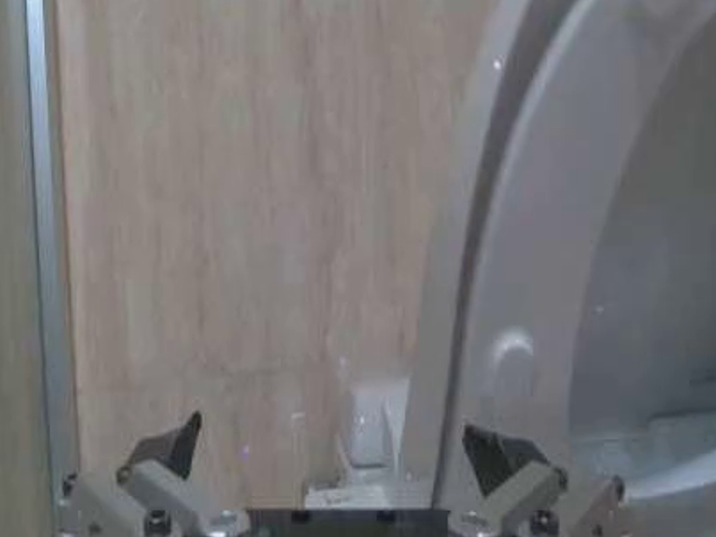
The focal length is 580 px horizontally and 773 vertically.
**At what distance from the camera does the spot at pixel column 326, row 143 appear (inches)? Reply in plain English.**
The spot at pixel column 326, row 143 is at a depth of 34.3 inches.

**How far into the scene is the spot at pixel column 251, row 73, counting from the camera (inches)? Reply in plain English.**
The range from the camera to the spot at pixel column 251, row 73 is 33.4 inches.

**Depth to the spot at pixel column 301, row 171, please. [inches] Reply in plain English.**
The spot at pixel column 301, row 171 lies at roughly 34.1 inches from the camera.

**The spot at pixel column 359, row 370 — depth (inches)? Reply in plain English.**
The spot at pixel column 359, row 370 is at a depth of 34.6 inches.

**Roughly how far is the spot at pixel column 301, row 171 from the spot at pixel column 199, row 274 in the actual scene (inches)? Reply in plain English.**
The segment joining the spot at pixel column 301, row 171 and the spot at pixel column 199, row 274 has a length of 7.5 inches.

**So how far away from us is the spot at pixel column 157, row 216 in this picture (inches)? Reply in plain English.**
The camera depth at the spot at pixel column 157, row 216 is 32.7 inches.

